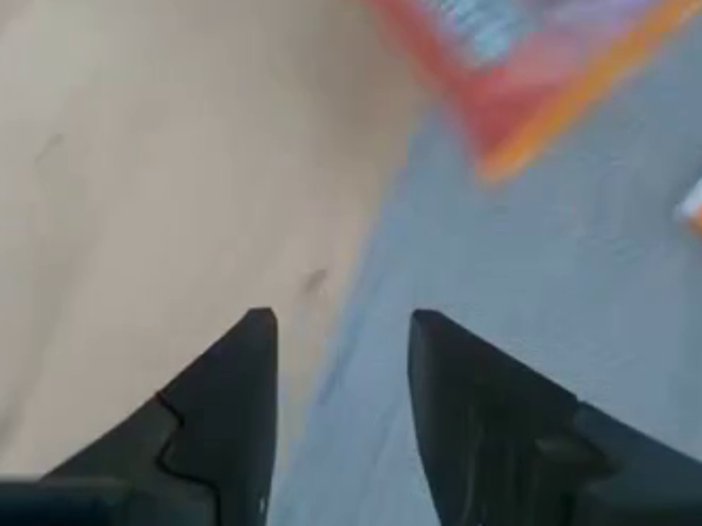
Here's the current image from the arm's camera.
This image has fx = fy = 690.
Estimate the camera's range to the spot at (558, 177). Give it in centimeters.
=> 17.3
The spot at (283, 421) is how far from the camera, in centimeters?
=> 14.8
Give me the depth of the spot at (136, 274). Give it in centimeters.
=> 15.3
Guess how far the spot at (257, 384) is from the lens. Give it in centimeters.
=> 8.4
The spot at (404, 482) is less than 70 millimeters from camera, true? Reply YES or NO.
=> NO
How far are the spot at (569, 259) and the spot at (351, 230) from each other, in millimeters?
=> 51
